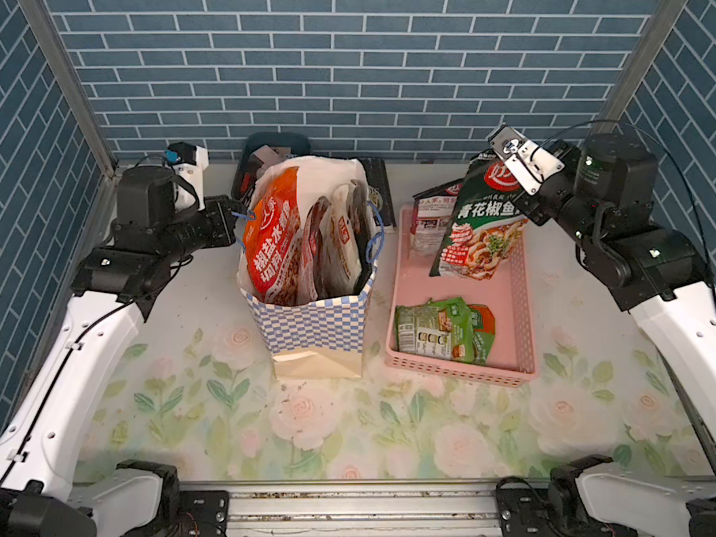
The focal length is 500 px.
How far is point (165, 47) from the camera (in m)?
1.029
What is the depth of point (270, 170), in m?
0.855
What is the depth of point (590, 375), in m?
0.903
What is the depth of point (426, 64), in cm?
106.5
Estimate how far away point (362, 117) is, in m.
1.175
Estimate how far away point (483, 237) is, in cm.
80.8
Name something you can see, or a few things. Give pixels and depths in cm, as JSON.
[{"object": "green small sachet", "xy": [455, 329], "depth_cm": 90.6}]
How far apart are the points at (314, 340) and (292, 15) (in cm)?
62.0
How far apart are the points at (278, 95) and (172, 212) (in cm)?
60.4
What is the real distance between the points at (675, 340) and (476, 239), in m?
0.366
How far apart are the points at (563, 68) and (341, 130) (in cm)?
50.6
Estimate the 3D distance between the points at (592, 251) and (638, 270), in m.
0.052
